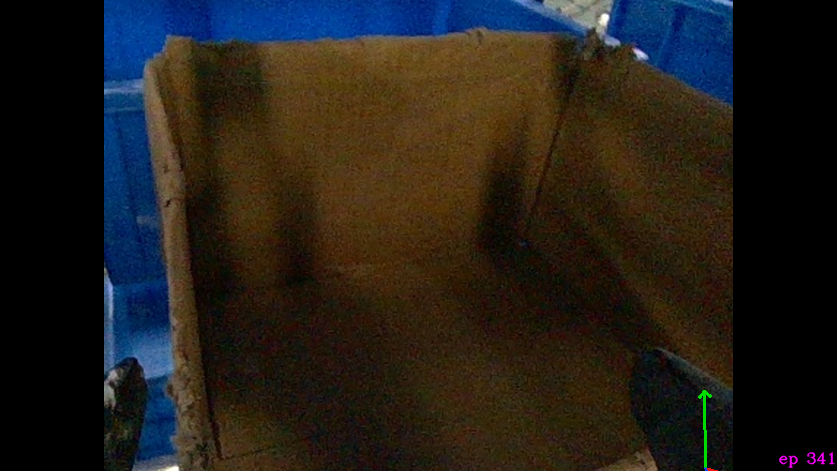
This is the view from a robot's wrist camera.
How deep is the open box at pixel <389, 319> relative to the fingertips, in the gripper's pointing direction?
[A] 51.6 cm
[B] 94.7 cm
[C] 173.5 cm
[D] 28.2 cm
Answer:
D
